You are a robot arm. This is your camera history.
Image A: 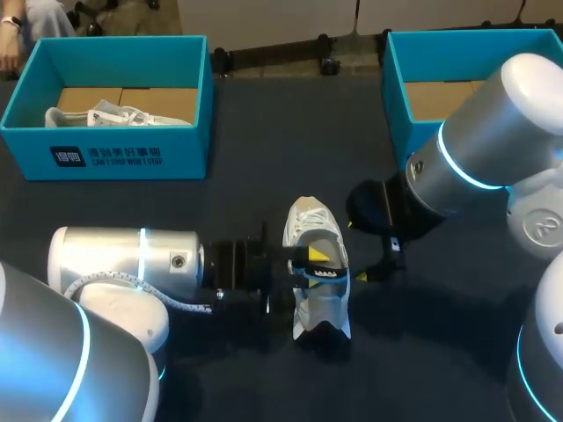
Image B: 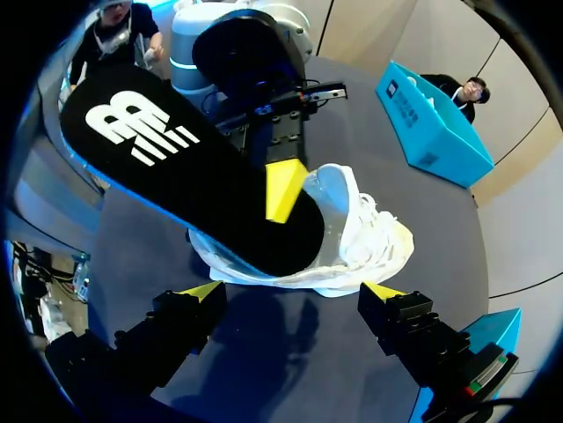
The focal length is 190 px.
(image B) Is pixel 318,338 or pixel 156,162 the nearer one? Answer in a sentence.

Pixel 156,162 is in front.

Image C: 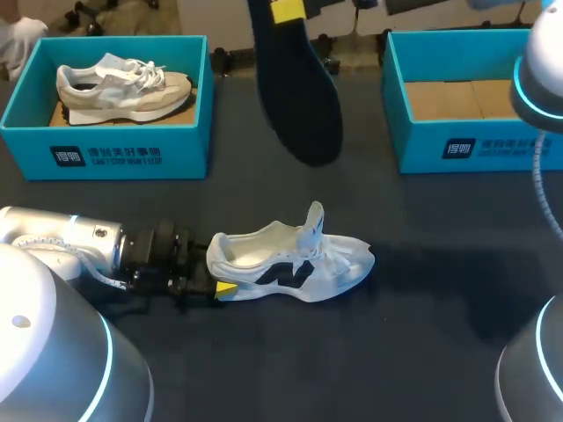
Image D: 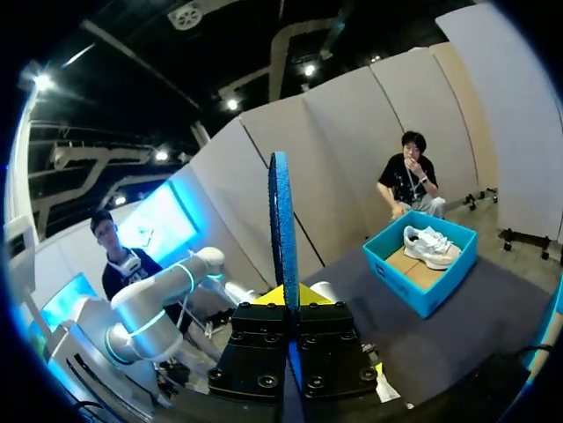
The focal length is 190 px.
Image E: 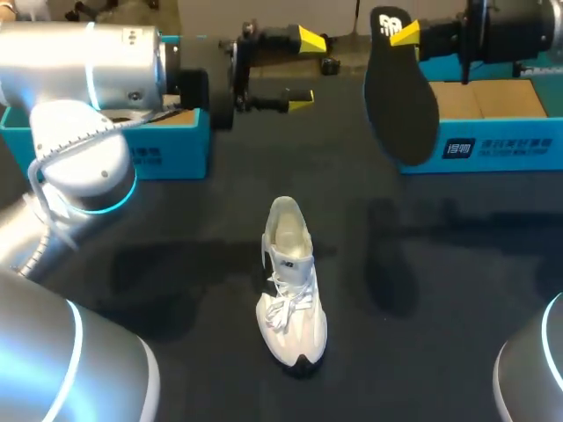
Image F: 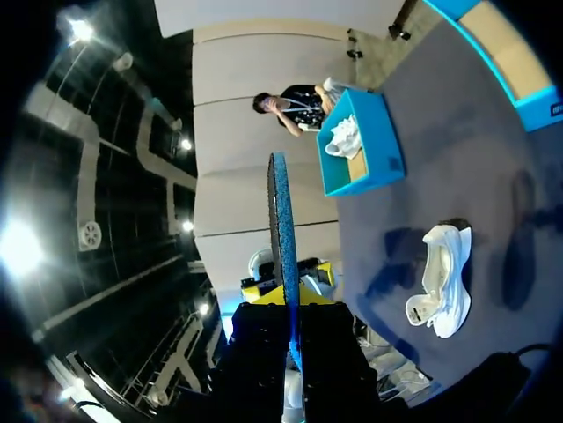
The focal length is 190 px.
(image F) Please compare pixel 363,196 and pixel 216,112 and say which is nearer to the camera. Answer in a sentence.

Pixel 363,196 sits closer.

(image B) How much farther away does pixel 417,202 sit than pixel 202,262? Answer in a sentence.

That's about 4.1 inches.

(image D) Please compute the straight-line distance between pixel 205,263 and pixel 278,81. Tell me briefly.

About 192.7 inches apart.

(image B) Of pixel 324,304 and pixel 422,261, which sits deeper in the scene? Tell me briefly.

Pixel 422,261, I'd say.

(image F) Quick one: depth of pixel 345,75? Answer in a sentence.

The camera is 66.4 inches from pixel 345,75.

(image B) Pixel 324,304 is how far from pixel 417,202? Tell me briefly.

11.3 inches

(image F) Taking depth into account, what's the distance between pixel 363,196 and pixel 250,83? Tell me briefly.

Best guess: 69.1 inches.

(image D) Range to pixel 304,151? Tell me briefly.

Depth: 65.2 inches.

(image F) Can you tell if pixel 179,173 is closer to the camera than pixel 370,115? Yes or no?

no

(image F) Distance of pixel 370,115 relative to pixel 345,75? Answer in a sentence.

The distance is about 74.3 inches.

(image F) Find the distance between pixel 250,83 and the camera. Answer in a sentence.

It's roughly 62.2 inches from the lens.

